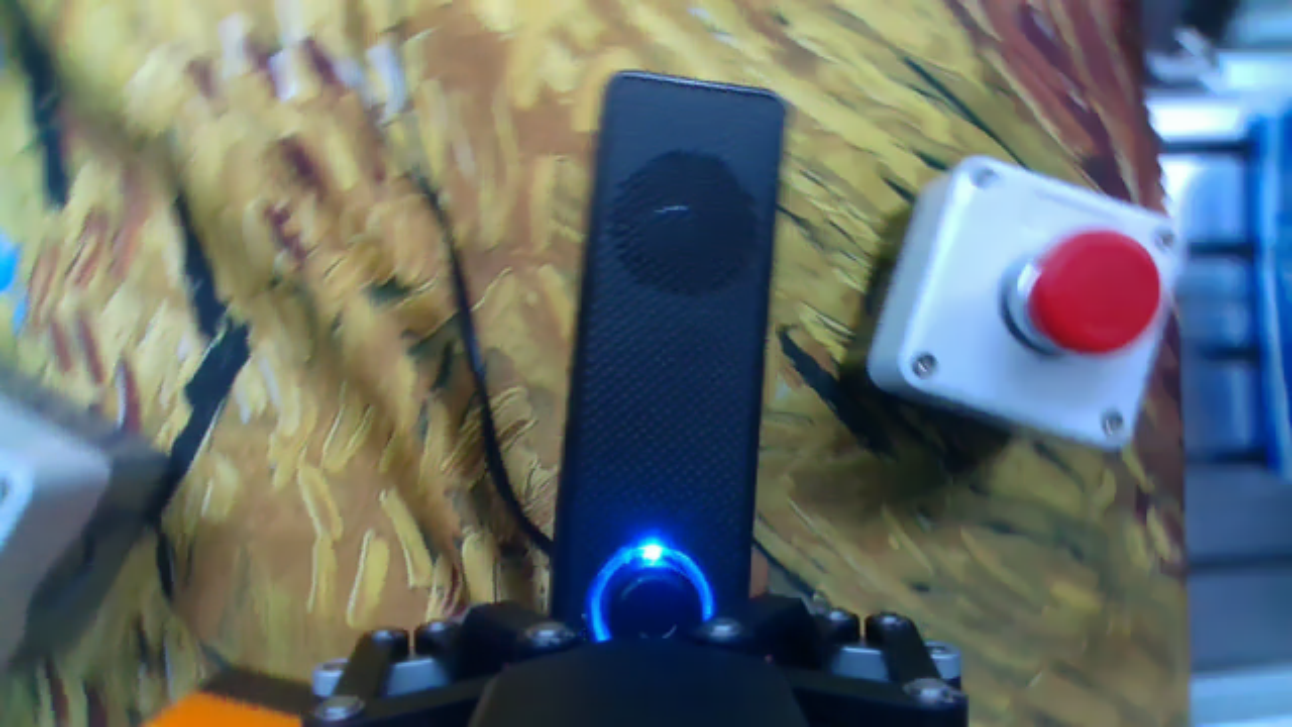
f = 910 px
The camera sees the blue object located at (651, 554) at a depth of 26 cm.
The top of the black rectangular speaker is 6 cm above the table.
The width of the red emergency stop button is 3 cm.
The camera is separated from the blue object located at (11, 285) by 30 cm.
